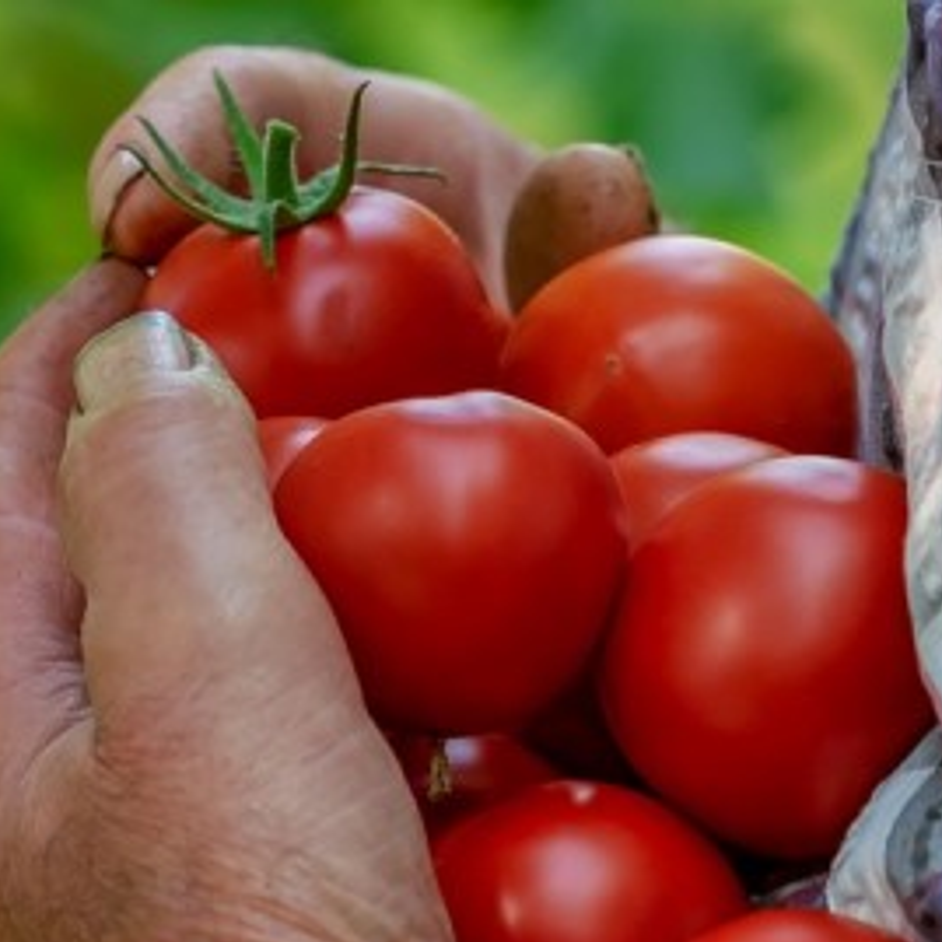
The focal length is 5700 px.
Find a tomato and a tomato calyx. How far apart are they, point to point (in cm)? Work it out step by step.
Tomato: at (768, 653), depth ~ 78.3 cm
Tomato calyx: at (267, 176), depth ~ 84.2 cm
Gap in the image plane ~ 10.2 cm
Depth gap = 84.2 - 78.3 = 5.9 cm
Total distance = sqrt(gap in the image plane**2 + depth gap**2) = sqrt(10.2**2 + 5.9**2) = 11.8 cm
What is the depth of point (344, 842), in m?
0.763
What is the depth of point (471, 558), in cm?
78.0
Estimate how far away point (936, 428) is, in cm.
77.0
